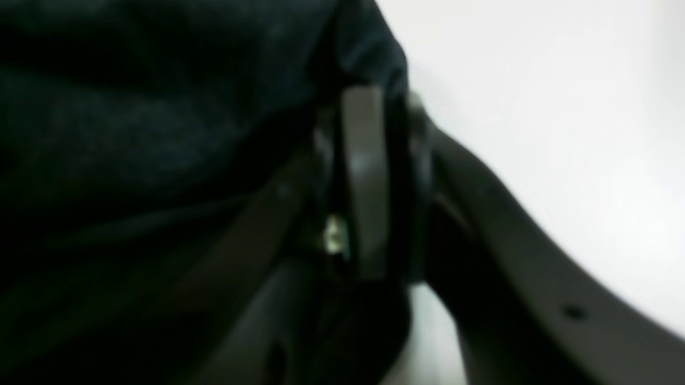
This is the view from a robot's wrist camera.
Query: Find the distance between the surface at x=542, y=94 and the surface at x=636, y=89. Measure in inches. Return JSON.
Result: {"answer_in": 1.0}
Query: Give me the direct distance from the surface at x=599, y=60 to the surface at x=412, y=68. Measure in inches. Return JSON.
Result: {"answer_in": 2.0}
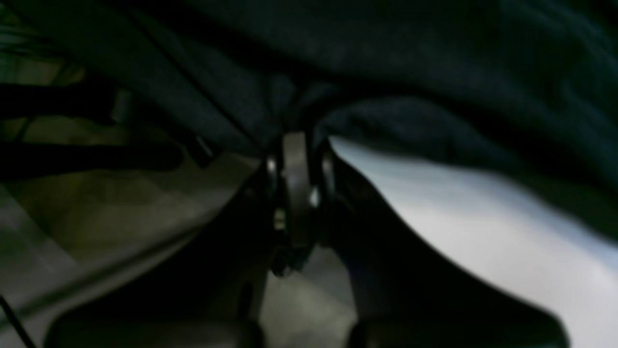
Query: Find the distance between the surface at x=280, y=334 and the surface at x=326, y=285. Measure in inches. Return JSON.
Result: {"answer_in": 10.4}
